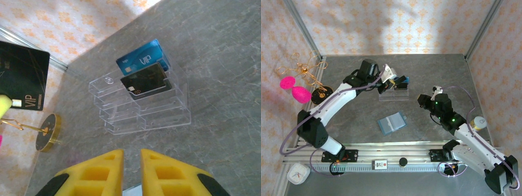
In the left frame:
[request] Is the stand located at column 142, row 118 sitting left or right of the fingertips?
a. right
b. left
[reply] a
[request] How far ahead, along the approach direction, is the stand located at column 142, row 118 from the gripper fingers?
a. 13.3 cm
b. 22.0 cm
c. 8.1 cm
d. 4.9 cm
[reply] b
